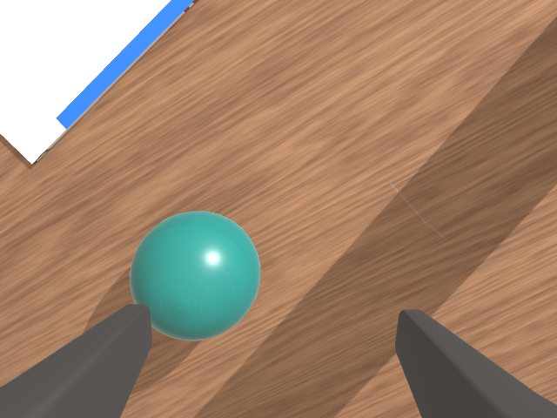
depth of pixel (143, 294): 6.0 in
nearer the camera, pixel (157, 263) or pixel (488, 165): Pixel (157, 263)
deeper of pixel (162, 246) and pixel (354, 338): Pixel (354, 338)
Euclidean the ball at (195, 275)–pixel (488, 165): 7.0 in
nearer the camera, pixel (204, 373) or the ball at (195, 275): The ball at (195, 275)
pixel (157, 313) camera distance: 5.9 in
